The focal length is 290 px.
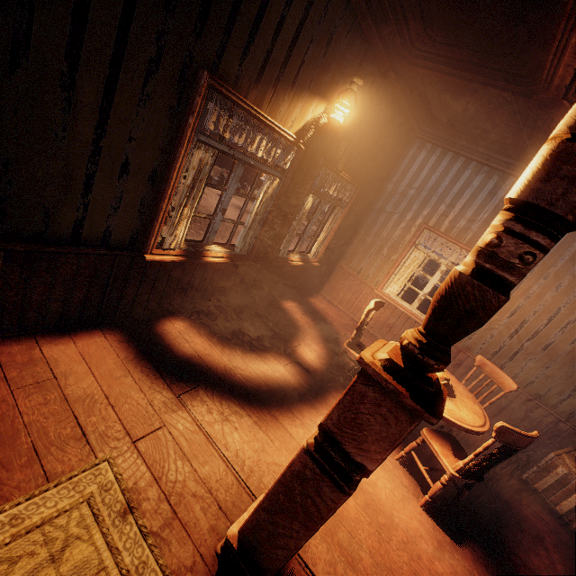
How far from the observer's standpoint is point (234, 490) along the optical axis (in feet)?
7.04

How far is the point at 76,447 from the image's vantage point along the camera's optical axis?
1902 mm

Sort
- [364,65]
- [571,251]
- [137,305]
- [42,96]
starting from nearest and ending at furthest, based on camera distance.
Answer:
[42,96]
[137,305]
[364,65]
[571,251]

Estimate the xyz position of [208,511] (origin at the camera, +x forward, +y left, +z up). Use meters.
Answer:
(1.95, 0.54, -1.52)

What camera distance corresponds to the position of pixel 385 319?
6.12 metres

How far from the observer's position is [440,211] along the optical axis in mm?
5496

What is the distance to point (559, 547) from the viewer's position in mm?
3318

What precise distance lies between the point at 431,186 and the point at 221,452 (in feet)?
18.6

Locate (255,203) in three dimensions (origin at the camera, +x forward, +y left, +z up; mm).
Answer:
(3480, 397, 1017)

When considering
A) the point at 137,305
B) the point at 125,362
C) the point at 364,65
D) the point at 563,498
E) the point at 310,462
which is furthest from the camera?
the point at 563,498

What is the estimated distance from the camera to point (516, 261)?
100 centimetres

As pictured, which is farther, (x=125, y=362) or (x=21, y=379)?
(x=125, y=362)

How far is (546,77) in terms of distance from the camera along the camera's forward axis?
271 centimetres

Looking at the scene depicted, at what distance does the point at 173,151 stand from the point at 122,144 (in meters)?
0.40

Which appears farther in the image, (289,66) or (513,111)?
(513,111)

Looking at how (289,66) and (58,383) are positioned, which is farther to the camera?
(289,66)

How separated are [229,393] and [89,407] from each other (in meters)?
1.18

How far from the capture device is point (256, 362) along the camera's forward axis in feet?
11.7

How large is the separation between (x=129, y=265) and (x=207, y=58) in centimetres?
185

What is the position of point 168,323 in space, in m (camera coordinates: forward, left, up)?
(3.38, 1.40, -0.42)

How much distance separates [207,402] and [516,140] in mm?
5335

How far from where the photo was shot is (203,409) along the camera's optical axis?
2.60 metres

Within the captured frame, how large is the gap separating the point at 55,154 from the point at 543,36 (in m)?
3.78
